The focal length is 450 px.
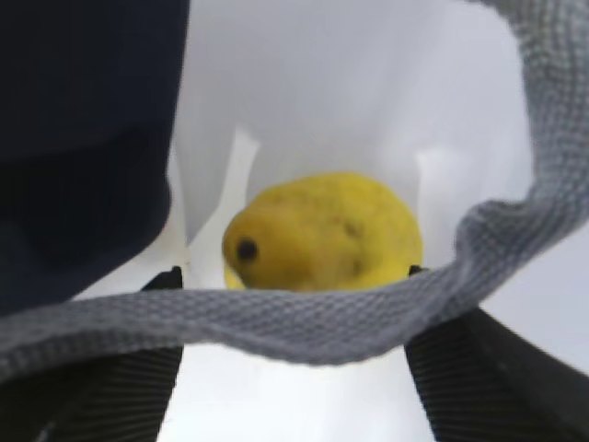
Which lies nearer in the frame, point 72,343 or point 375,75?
point 72,343

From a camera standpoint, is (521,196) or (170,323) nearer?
(170,323)

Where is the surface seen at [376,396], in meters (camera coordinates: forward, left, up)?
(0.199, -0.035, -0.084)

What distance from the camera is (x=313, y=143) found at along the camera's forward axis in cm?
20.5

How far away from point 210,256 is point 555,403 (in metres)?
0.164

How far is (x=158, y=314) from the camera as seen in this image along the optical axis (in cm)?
9.9

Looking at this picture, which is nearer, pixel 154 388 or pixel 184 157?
pixel 154 388

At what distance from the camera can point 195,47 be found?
210 mm

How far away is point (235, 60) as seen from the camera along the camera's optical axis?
20.9 cm

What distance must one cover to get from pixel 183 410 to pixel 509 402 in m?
0.177

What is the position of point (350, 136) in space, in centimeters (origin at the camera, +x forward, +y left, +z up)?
(20.3, -2.4, 3.0)

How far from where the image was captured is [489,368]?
75 millimetres

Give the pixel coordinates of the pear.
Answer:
(322, 236)

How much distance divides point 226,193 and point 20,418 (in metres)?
0.152

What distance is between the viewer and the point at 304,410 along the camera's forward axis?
0.664ft

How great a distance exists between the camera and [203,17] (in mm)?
209

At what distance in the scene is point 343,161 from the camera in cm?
20.3

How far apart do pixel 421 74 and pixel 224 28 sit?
92 mm
